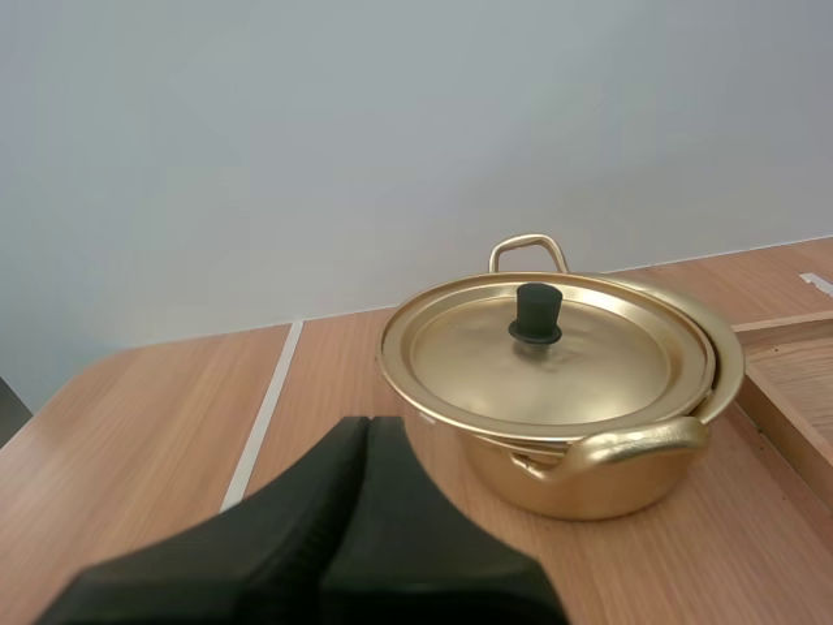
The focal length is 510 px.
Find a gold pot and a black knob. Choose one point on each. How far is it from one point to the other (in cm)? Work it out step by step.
Gold pot: pixel (574, 392), depth ≈ 23.2 cm
Black knob: pixel (538, 314), depth ≈ 25.6 cm
Offset in the image plane ≈ 3.7 cm
Depth offset = 25.6 - 23.2 = 2.4 cm
Distance = √(offset in the image plane² + depth offset²) = √(3.7² + 2.4²) = 4.4 cm
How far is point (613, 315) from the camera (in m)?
0.293
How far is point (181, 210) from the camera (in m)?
0.440
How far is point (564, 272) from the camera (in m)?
0.336
